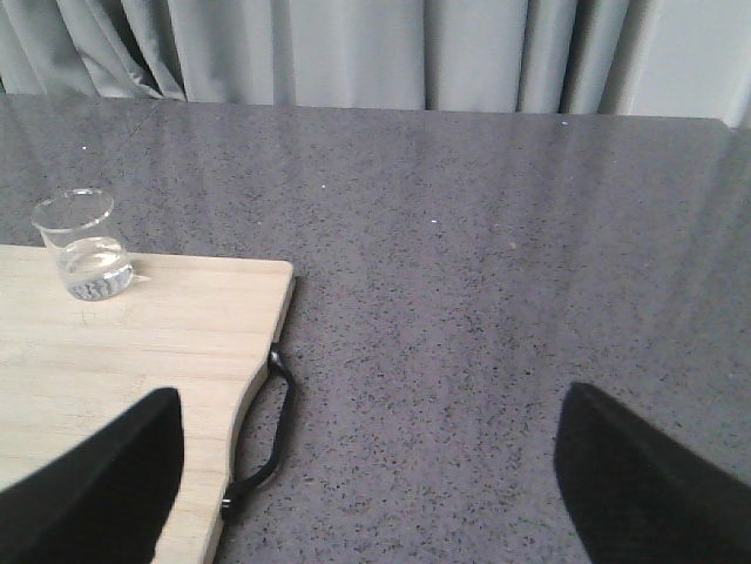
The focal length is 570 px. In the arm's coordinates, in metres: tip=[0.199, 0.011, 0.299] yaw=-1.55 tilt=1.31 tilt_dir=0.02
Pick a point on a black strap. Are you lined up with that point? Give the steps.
Black strap: at (238, 490)
Where the gripper would land if lowered vertically: below the image
Gap right in the image ~ -0.074 m
Gap up in the image ~ 0.097 m
Image right, in the arm's axes = (cos(yaw), sin(yaw)) = (cos(-1.55), sin(-1.55)) = (0.021, -1.000)
Image up, in the arm's axes = (-sin(yaw), cos(yaw)) = (1.000, 0.021)
Move = gap right * image right + gap up * image up = -0.074 * (0.021, -1.000) + 0.097 * (1.000, 0.021) = (0.095, 0.076) m
Goal = tip + move = (0.199, 0.011) + (0.095, 0.076) = (0.294, 0.087) m
Length of the move = sqrt(0.095**2 + 0.076**2) = 0.122 m
Lined up (within 0.02 m)? 0.122 >= 0.02, so no
